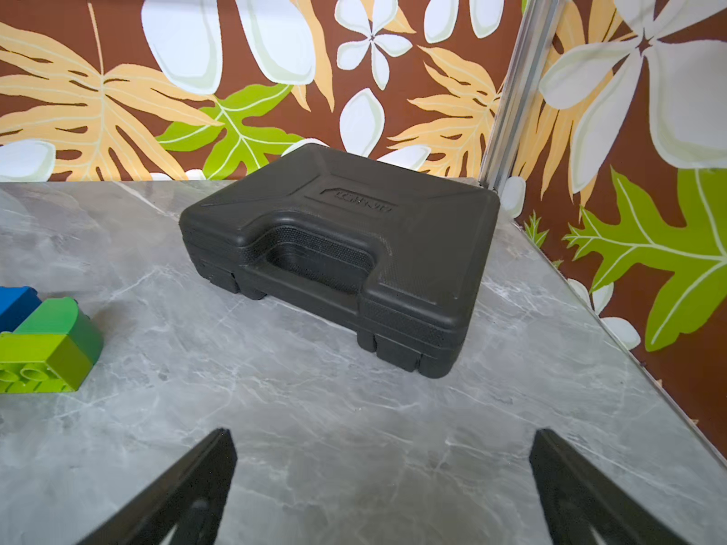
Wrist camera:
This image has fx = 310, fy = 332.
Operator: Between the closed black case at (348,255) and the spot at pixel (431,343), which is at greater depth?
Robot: The closed black case at (348,255)
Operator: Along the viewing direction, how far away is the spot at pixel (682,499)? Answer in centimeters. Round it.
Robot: 17cm
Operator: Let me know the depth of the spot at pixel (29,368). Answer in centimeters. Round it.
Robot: 19cm
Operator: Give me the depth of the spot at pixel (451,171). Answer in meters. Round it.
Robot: 0.51m
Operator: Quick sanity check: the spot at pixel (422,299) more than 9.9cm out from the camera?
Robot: Yes
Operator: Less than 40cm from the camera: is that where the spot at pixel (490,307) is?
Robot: Yes
